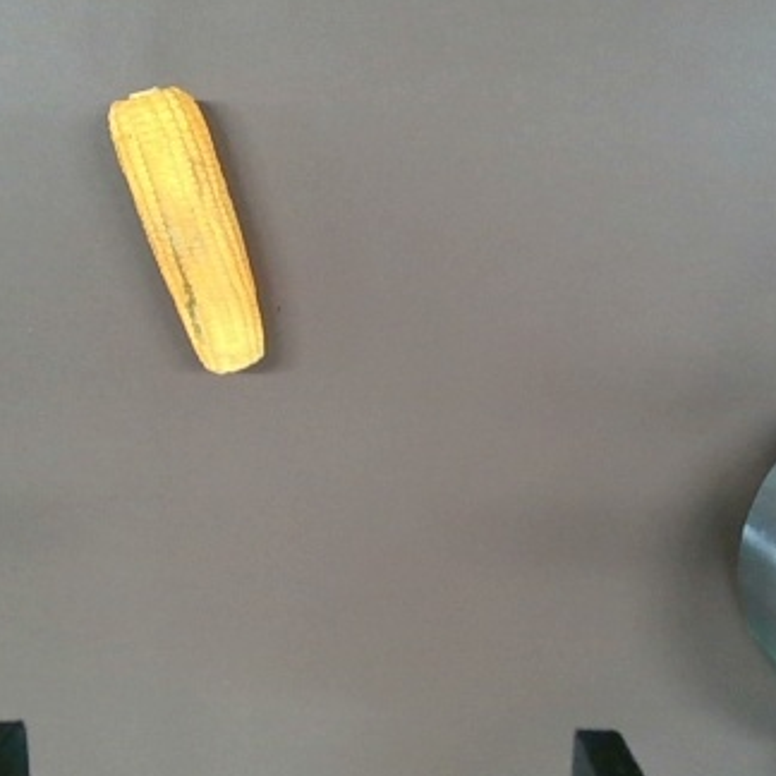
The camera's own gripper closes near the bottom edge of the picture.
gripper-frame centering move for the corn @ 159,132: Left: 93mm / up: 166mm.
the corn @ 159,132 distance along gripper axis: 329mm.
